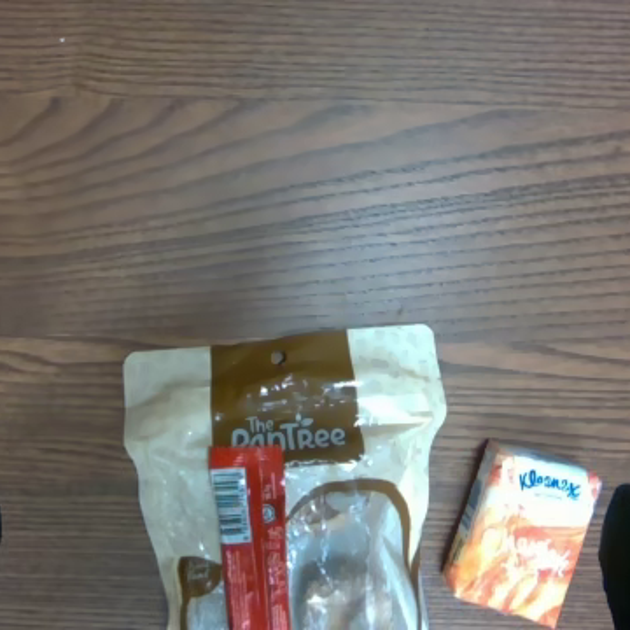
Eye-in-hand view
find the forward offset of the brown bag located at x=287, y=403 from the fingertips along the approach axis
154 mm
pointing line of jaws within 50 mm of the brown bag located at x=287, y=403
nope
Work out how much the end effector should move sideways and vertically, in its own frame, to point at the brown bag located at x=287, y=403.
1 mm left; 84 mm down
